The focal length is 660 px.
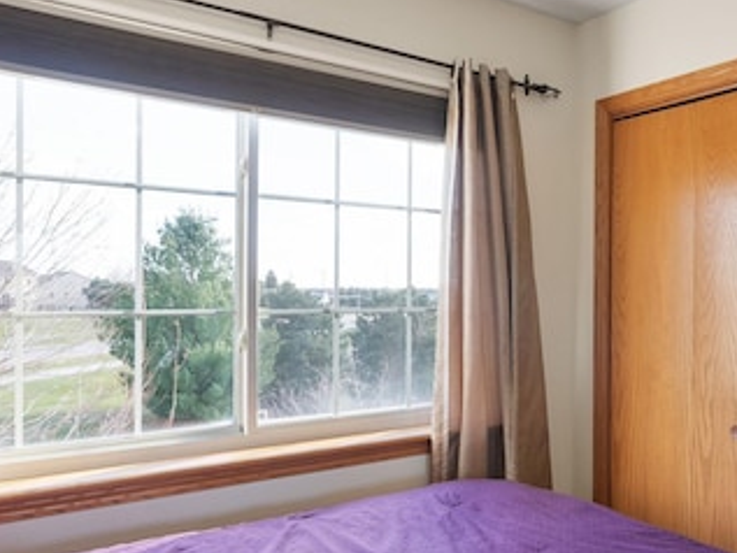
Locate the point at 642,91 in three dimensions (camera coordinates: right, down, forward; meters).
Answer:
(1.08, -0.73, 2.49)

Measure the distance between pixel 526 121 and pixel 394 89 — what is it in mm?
605

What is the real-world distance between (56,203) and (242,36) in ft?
2.42

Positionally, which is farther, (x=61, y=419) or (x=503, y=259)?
(x=503, y=259)

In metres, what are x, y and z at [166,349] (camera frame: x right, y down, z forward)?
(-0.60, 0.24, 2.23)

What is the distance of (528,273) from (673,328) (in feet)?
1.97

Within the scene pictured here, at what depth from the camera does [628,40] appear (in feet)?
8.47

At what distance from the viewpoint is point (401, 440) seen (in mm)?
2391

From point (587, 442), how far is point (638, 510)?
14.2 inches

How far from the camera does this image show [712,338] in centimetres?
219

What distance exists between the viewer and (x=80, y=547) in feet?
6.41

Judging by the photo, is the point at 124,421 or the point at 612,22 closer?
the point at 124,421

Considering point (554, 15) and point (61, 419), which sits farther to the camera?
point (554, 15)

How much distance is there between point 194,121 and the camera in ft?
7.56

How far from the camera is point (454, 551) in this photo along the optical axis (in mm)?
1565

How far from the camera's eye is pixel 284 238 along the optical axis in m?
2.40

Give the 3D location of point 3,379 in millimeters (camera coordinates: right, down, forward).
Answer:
(-973, 294, 2057)

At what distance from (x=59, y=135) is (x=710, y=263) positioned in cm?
212

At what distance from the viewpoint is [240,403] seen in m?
2.29

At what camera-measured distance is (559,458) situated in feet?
9.06

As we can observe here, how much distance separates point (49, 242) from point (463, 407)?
4.58 feet
